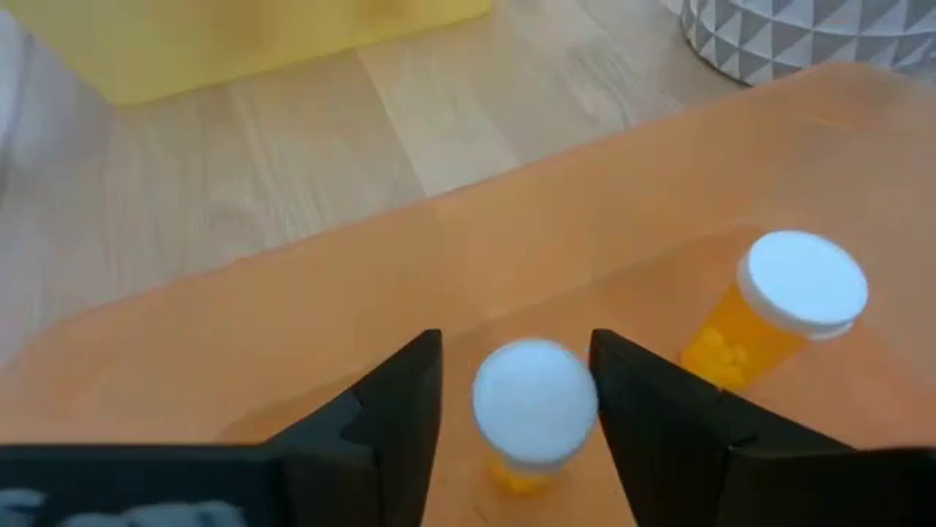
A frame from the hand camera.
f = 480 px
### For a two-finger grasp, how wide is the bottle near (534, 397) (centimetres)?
2.5 cm.

